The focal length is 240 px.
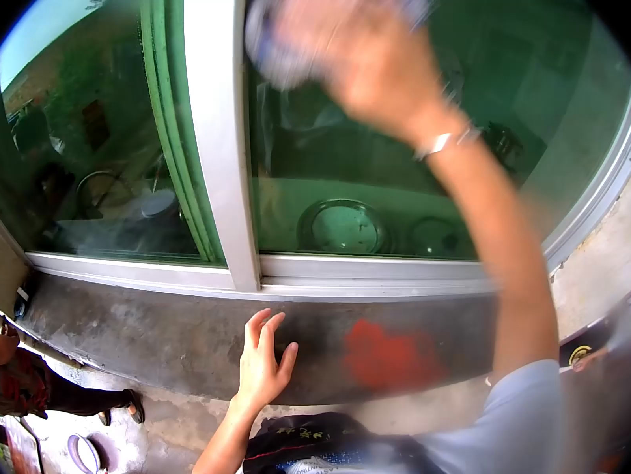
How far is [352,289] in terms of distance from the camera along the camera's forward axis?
439mm

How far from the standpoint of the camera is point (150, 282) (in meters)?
0.387

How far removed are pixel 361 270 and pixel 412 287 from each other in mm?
117

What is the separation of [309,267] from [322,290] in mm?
49

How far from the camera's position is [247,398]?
27.6 cm

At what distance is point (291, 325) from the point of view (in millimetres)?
419

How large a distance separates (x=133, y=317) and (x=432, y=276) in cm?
61.7

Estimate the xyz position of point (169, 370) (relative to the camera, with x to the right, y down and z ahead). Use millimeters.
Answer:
(-259, 233, 326)

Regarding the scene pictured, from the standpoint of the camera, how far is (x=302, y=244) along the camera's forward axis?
0.749 m

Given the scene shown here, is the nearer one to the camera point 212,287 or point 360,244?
point 212,287

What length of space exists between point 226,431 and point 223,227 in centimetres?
29.6

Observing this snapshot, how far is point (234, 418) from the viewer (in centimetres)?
26.0

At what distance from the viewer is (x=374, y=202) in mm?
940

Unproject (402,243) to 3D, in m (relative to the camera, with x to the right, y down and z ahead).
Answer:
(0.278, 0.017, 0.746)

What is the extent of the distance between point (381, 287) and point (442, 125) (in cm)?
34.0

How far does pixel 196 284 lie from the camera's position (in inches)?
15.21

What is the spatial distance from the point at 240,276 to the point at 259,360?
0.446 feet

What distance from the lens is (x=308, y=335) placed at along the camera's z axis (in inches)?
16.13

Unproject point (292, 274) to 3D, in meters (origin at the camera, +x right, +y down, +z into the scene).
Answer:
(-0.042, 0.067, 0.430)
